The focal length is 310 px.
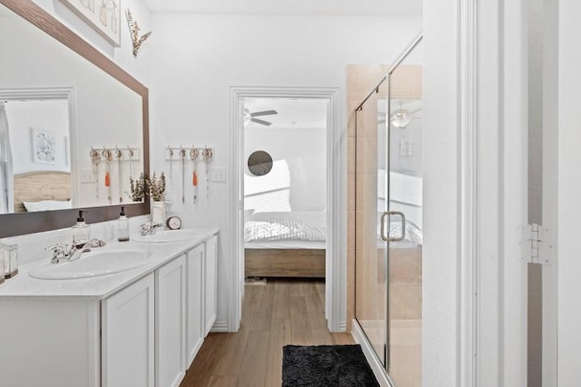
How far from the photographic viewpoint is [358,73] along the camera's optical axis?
8.75 ft

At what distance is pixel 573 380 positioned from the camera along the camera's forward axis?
72 centimetres

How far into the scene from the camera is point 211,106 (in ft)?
8.76

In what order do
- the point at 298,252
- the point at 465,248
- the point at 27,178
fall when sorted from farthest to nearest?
the point at 298,252 > the point at 27,178 > the point at 465,248

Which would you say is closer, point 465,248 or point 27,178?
point 465,248

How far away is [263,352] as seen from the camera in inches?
90.1

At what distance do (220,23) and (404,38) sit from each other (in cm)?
160

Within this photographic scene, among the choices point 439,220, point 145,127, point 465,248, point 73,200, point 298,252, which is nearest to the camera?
point 465,248

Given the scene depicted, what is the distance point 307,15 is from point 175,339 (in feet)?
8.72

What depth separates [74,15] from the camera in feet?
5.61

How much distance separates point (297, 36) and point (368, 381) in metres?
2.67

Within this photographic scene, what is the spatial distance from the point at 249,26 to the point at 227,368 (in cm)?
268

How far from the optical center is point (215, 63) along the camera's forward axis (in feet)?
8.78

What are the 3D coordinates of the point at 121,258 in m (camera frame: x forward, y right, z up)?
(1.59, -0.87, -0.33)

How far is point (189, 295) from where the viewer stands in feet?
6.16

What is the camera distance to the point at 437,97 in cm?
111

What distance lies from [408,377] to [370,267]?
778 millimetres

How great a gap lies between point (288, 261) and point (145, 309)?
288 centimetres

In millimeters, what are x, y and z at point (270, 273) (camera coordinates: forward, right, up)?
(4107, -266, -1055)

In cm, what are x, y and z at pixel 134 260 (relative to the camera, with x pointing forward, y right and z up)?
(155, -78, -33)

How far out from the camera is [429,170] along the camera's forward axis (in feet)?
3.93

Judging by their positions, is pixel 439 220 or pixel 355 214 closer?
pixel 439 220

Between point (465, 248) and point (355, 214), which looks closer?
point (465, 248)
